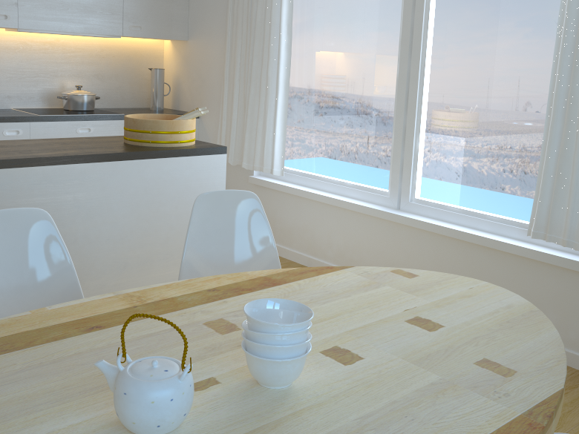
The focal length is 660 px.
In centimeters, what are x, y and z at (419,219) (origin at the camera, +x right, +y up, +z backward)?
(76, -1, -384)

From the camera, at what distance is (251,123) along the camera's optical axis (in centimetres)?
476

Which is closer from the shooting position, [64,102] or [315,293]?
[315,293]

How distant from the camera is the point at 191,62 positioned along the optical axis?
547cm

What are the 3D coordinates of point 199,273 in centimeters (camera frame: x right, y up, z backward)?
(-34, -21, -254)

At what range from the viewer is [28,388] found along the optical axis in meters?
1.38

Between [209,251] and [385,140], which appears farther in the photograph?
[385,140]

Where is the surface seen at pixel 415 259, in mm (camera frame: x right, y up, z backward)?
(750, -250, -3937)

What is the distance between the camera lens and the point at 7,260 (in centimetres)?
213

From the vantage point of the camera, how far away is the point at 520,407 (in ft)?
4.57

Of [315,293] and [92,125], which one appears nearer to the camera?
[315,293]

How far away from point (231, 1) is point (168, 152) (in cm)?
208

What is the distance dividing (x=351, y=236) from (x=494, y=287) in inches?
86.4

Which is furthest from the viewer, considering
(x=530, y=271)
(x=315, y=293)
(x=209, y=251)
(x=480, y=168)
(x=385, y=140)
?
(x=385, y=140)

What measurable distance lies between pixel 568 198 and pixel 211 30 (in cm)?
322

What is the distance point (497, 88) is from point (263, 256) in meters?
1.71

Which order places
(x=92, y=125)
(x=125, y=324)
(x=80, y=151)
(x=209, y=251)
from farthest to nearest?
(x=92, y=125) > (x=80, y=151) > (x=209, y=251) > (x=125, y=324)

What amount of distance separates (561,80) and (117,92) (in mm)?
3759

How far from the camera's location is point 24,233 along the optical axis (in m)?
2.16

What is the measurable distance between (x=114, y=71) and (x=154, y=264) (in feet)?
8.97

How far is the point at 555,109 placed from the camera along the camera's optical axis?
3077 millimetres

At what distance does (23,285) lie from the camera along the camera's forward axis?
2156 mm

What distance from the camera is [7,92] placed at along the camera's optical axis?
4.98 meters
